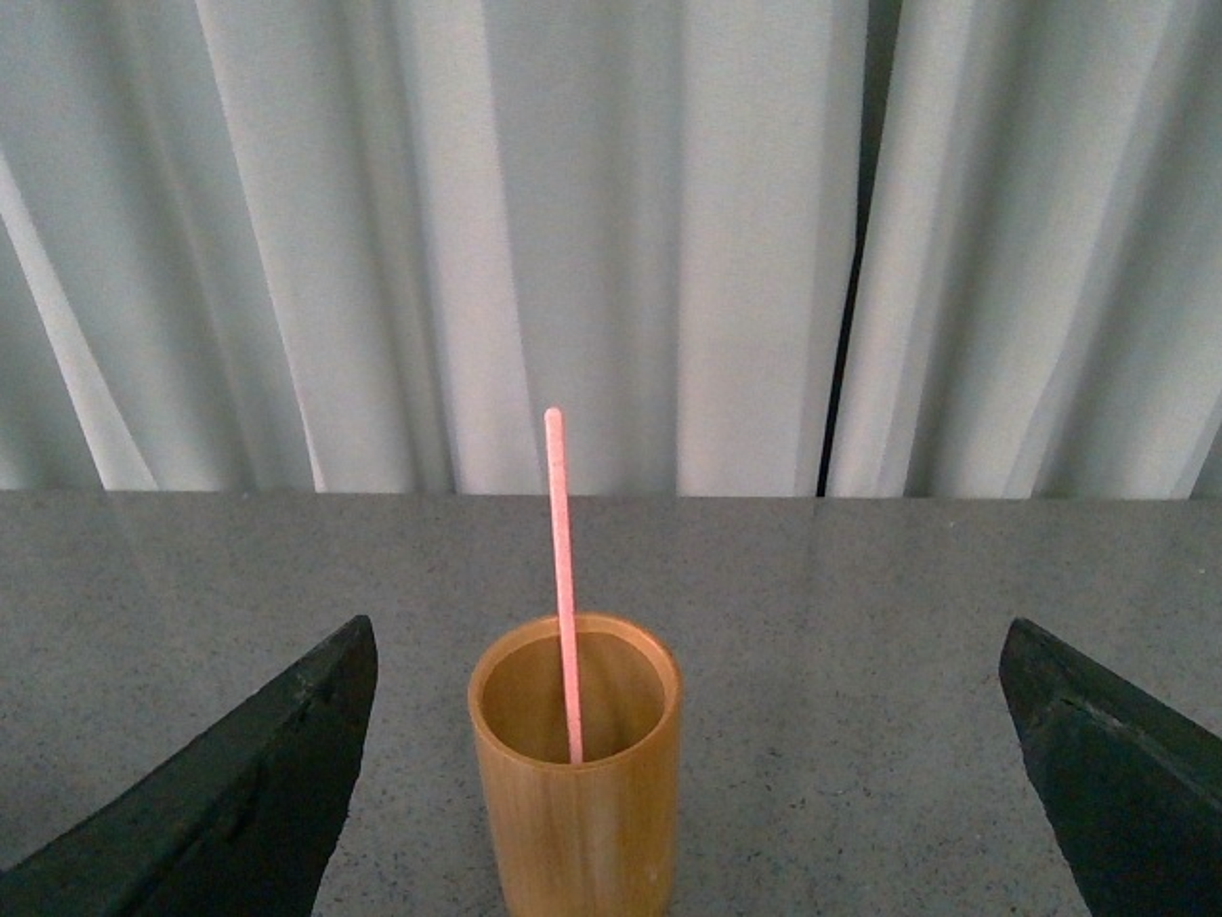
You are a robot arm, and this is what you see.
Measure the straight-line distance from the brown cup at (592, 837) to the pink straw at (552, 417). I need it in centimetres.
15.8 cm.
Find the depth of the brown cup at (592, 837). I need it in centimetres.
27.3 cm.
